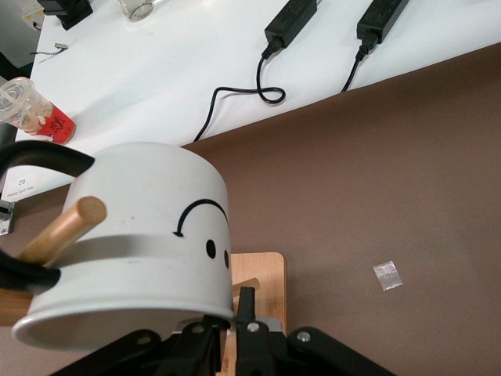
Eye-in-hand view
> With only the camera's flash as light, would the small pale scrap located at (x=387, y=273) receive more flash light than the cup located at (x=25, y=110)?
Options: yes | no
yes
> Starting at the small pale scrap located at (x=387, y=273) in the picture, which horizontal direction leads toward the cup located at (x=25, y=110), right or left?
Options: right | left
left
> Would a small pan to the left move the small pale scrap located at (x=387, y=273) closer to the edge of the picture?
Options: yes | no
yes
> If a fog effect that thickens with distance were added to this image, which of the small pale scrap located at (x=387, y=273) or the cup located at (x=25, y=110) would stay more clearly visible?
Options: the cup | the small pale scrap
the small pale scrap
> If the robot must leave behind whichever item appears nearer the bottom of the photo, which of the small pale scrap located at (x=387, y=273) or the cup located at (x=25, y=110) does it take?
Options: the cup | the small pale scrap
the cup
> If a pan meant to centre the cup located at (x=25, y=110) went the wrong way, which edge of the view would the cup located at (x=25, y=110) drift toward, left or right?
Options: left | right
left
